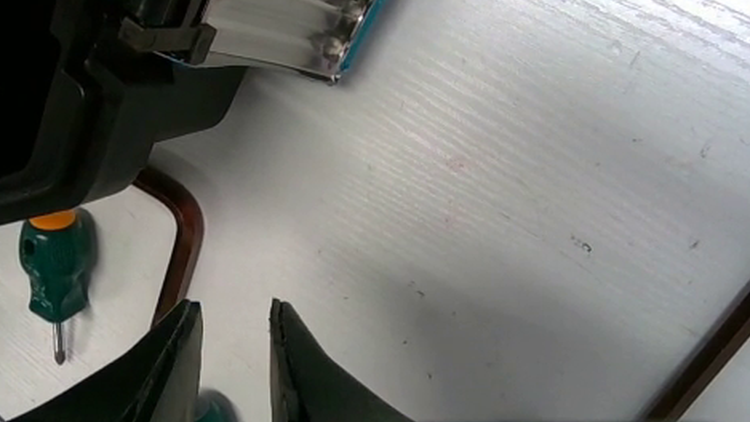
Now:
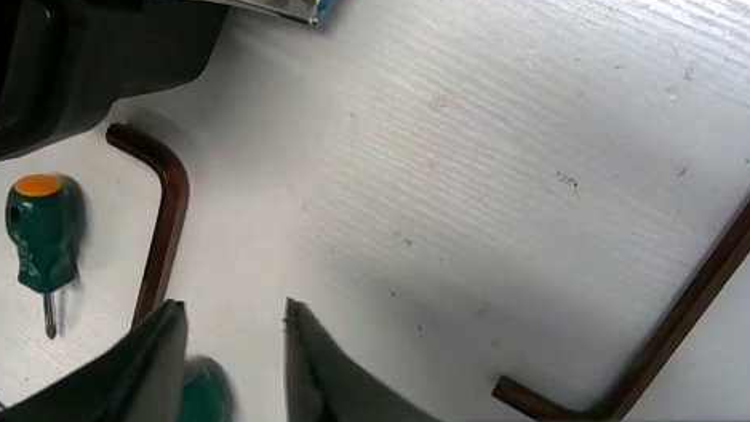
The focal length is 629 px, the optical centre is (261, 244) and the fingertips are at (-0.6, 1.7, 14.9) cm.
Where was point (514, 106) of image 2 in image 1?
[530, 170]
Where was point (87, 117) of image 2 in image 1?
[114, 184]
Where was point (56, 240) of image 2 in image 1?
[69, 272]
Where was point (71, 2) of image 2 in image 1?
[105, 79]
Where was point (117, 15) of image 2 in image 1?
[149, 90]
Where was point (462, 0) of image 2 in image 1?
[484, 65]
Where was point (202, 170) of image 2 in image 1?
[217, 210]
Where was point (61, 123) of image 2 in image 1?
[90, 193]
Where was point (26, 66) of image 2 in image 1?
[58, 138]
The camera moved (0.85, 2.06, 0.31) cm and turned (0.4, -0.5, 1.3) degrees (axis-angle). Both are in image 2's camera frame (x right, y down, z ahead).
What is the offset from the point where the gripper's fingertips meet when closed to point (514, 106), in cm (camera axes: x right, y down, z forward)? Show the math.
Match in image 1: (530, 170)
Lens distortion: small
With the camera's turn undone = (530, 170) rotated by (-0.4, 0.5, -1.3) degrees = (535, 168)
Shift in y = 168 - 106 = 62 px
Pixels from centre = 168 - 244 = -76 px
Depth = (focal length * move down - pixels from centre * move ahead) / shift = (629 * 2.06 - (-76) * 0.31) / 62 = (1295.74 - (-23.56)) / 62 = 1319.3 / 62 = 21.3 cm
Right of the camera = (x - centre x) * depth / focal length = (514 - 261) * 21.3 / 629 = 8.6 cm
Down from the camera = (y - centre y) * depth / focal length = (106 - 244) * 21.3 / 629 = -4.7 cm
From the fingertips = (right, down, depth) - fingertips = (8.6, -4.7, 21.3) - (-0.6, 1.7, 14.9) = (9.2, -6.4, 6.4) cm
If I closed now, would that point be between the fingertips? no
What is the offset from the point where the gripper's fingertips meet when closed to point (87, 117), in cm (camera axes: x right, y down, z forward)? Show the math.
Match in image 1: (114, 184)
Lens distortion: small
With the camera's turn undone = (114, 184) rotated by (-0.4, 0.5, -1.3) degrees = (119, 192)
Shift in y = 192 - 117 = 75 px
Pixels from centre = 192 - 244 = -52 px
Depth = (focal length * move down - pixels from centre * move ahead) / shift = (629 * 2.06 - (-52) * 0.31) / 75 = (1295.74 - (-16.12)) / 75 = 1311.86 / 75 = 17.5 cm
Right of the camera = (x - centre x) * depth / focal length = (87 - 261) * 17.5 / 629 = -4.8 cm
Down from the camera = (y - centre y) * depth / focal length = (117 - 244) * 17.5 / 629 = -3.5 cm
From the fingertips = (right, down, depth) - fingertips = (-4.8, -3.5, 17.5) - (-0.6, 1.7, 14.9) = (-4.2, -5.2, 2.6) cm
If I closed now, would that point be between the fingertips? no
